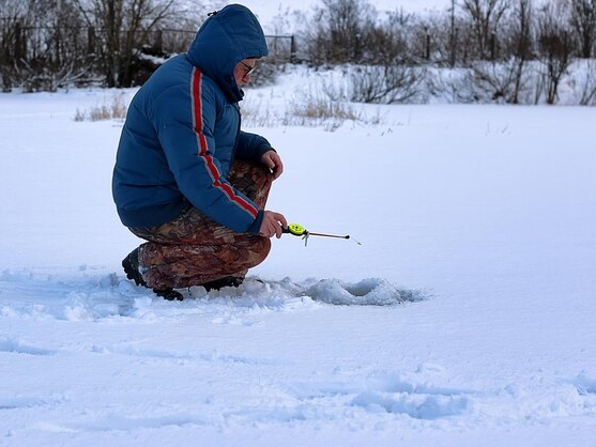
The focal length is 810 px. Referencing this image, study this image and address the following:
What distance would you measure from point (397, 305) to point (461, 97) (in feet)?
53.8

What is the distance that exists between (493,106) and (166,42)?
342 inches

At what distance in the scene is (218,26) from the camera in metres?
2.80

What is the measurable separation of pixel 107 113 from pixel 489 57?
37.6 feet

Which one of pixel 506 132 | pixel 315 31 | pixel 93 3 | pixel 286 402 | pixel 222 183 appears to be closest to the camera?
pixel 286 402

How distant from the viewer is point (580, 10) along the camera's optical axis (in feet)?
64.6

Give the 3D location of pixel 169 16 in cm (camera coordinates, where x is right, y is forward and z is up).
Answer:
(-327, 2063, 527)

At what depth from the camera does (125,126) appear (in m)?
2.93

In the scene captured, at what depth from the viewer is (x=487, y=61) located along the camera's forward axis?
19.1m

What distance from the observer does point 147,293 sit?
10.0 feet

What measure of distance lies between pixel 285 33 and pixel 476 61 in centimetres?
789

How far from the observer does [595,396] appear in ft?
6.77

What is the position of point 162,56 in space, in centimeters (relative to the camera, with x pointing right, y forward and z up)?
(-337, 2014, 416)

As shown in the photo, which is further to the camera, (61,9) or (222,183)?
(61,9)

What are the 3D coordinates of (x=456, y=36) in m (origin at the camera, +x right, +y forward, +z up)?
(4.00, 20.55, 4.72)

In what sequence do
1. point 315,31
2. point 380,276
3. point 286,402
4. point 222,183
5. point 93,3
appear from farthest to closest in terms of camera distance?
1. point 315,31
2. point 93,3
3. point 380,276
4. point 222,183
5. point 286,402

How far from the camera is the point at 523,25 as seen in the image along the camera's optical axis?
62.3ft

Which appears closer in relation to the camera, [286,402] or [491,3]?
[286,402]

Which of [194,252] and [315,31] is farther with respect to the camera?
[315,31]

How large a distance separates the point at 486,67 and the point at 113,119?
35.2 feet

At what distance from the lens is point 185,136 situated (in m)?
2.69

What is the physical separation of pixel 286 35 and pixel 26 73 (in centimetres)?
765

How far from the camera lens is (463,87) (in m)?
18.8
